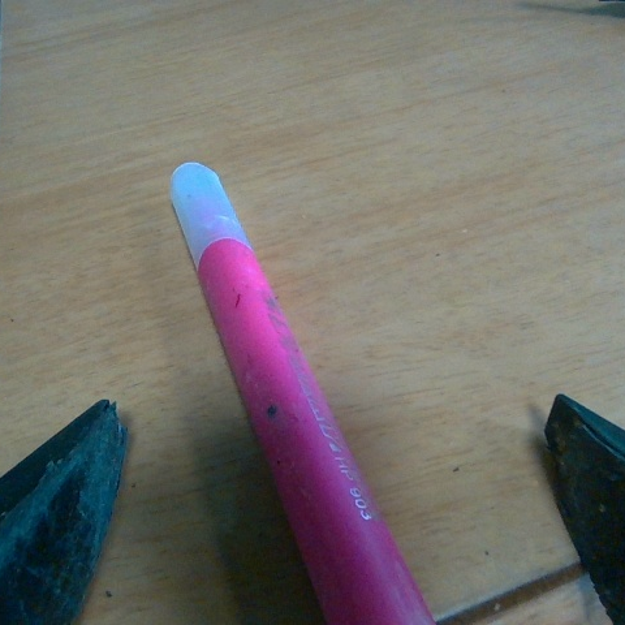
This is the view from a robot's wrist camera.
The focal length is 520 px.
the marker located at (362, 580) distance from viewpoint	3 inches
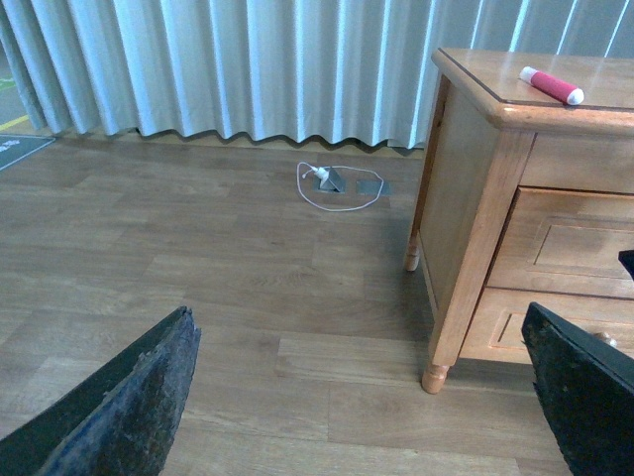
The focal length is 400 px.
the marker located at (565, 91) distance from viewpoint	16 inches
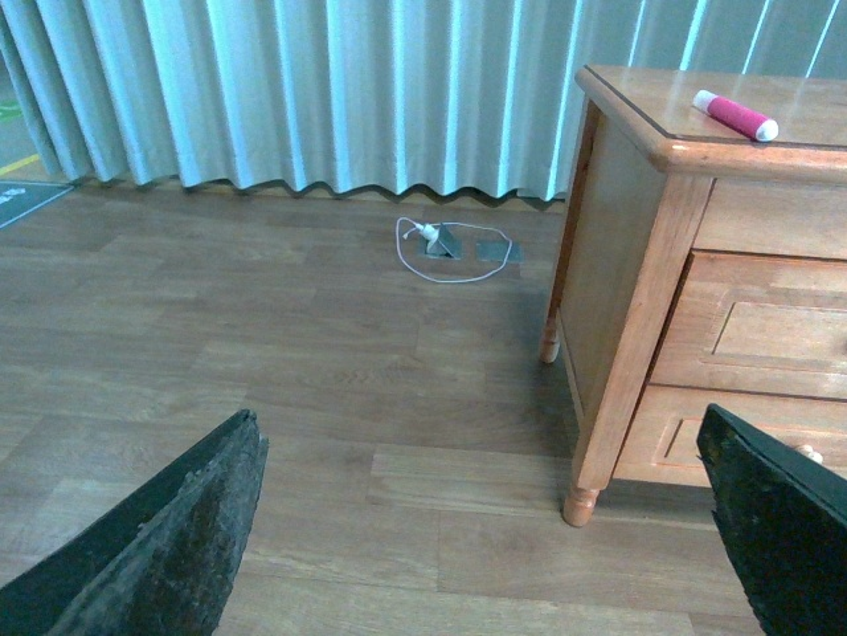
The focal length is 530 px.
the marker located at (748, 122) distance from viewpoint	16 inches
